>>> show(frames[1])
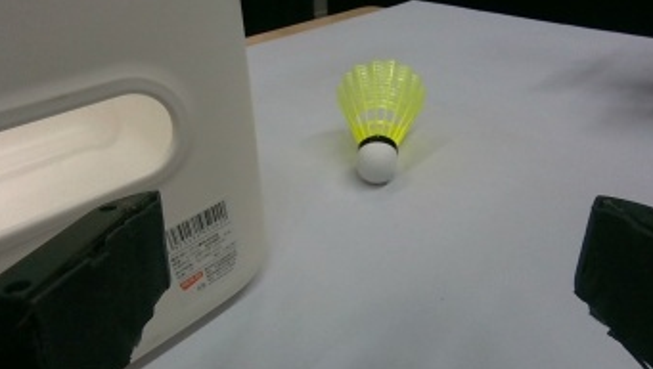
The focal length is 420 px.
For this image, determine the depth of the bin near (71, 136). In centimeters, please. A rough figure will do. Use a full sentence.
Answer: In this image, the depth of the bin near (71, 136) is roughly 33 cm.
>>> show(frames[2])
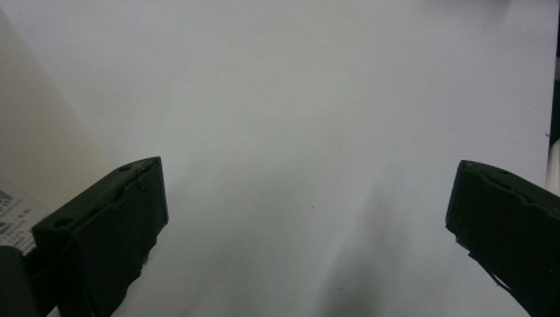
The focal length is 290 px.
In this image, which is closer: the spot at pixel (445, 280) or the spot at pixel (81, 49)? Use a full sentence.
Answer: Of the spot at pixel (445, 280) and the spot at pixel (81, 49), the lower depth value goes to the spot at pixel (445, 280).
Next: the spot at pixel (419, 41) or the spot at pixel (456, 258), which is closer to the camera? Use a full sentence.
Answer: Between the spot at pixel (456, 258) and the spot at pixel (419, 41), the nearer to the camera turns out to be the spot at pixel (456, 258).
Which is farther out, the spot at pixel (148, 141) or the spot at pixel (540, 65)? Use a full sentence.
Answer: From the camera's viewpoint, the farther of the spot at pixel (148, 141) and the spot at pixel (540, 65) is the spot at pixel (540, 65).
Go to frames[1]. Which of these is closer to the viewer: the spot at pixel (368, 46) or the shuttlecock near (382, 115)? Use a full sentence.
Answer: Of the shuttlecock near (382, 115) and the spot at pixel (368, 46), the one nearer the lens is the shuttlecock near (382, 115).
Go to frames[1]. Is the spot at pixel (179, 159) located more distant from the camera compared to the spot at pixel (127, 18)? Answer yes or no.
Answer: Yes
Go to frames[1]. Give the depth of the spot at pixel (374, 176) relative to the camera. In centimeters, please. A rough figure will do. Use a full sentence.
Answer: In camera coordinates, the spot at pixel (374, 176) has a depth of 26 cm.
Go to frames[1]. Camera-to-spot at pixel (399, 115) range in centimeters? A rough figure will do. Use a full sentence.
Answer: The camera depth at the spot at pixel (399, 115) is 28 cm.
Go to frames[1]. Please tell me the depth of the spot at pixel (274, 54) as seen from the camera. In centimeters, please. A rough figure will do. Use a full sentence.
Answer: The depth of the spot at pixel (274, 54) is 49 cm.
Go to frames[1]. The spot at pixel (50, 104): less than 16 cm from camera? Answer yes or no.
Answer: Yes
